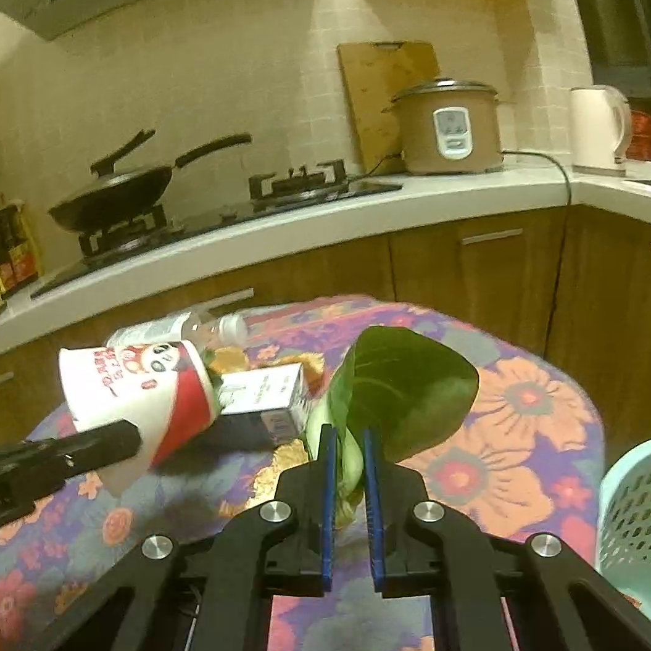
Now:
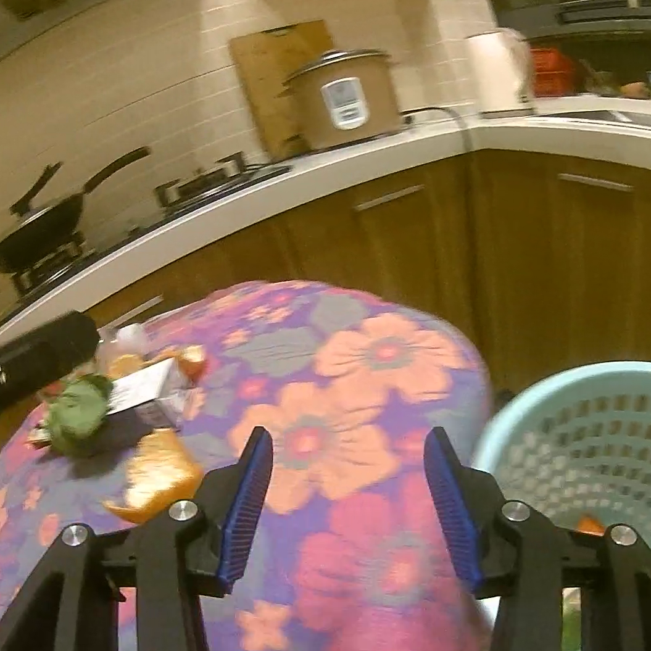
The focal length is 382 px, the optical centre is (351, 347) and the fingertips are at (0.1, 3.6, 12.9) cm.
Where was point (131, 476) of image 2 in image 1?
[256, 485]
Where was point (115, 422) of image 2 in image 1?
[228, 422]
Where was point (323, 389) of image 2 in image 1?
[472, 424]
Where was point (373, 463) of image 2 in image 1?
[531, 504]
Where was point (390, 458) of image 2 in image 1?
[546, 501]
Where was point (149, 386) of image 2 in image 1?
[275, 391]
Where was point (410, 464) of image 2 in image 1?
[563, 508]
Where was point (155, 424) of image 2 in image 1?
[277, 433]
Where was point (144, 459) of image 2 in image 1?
[275, 470]
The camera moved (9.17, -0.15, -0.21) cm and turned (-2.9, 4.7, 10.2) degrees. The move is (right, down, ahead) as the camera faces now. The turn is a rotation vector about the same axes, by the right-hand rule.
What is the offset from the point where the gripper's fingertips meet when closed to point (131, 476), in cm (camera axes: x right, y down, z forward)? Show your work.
Match in image 1: (256, 485)
Lens distortion: too large to triangulate
Estimated depth ~ 20.0 cm
Right of the camera ~ -13.8 cm
Down from the camera ~ 8.1 cm
From the fingertips = (right, down, depth) - fingertips = (-13.8, 8.1, 20.0) - (0.1, 3.6, 12.9) = (-13.9, 4.5, 7.1) cm
Would closing now pinch that exact spot? no
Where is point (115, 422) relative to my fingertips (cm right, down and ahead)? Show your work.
Match in image 1: (228, 422)
Lens distortion: too large to triangulate
Estimated depth ~ 26.9 cm
Right of the camera ~ -19.7 cm
Down from the camera ~ 6.2 cm
From the fingertips = (right, down, depth) - fingertips = (-19.7, 6.2, 26.9) - (0.1, 3.6, 12.9) = (-19.8, 2.6, 14.0) cm
Would closing now pinch that exact spot? no
